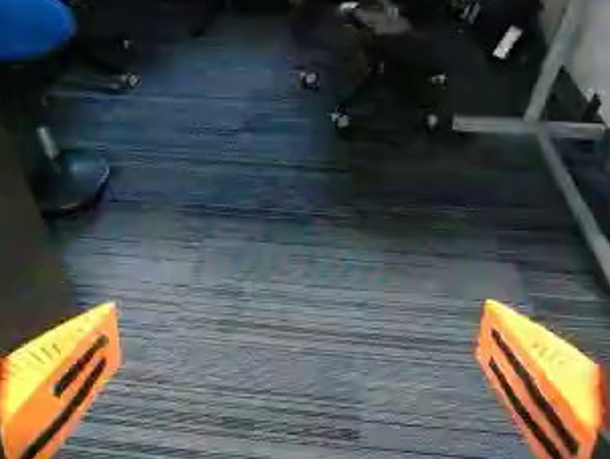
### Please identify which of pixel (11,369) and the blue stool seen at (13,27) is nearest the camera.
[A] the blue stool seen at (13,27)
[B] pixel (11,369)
[B]

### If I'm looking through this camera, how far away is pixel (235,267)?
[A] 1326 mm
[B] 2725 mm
[A]

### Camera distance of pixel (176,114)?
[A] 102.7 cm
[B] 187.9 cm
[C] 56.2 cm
[B]

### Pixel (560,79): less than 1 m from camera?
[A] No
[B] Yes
[A]

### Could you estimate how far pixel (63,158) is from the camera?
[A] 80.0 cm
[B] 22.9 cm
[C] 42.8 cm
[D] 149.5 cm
[D]

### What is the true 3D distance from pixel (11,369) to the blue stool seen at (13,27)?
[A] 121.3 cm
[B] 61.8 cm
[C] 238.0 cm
[A]

